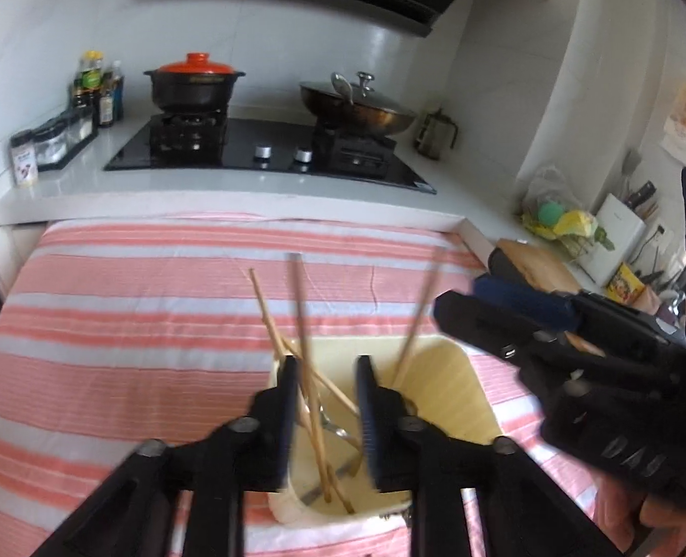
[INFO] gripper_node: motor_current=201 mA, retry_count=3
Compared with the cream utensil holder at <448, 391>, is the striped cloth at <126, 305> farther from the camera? yes
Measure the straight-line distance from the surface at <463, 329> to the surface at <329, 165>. 60.3 cm
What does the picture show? A black gripper is held over a container of chopsticks on a striped cloth in a kitchen.
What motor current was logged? The logged motor current was 201 mA.
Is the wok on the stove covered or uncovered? Covered with a lid
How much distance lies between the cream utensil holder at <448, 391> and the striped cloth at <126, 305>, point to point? 36.5 cm
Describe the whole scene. A black gripper reaches over a cream container holding chopsticks and other utensils, which sits on a striped cloth. Behind it is a kitchen counter with a black stovetop holding a dark pot and a wok. Bottles and jars stand on the left, with bags and a cutting board on the right.
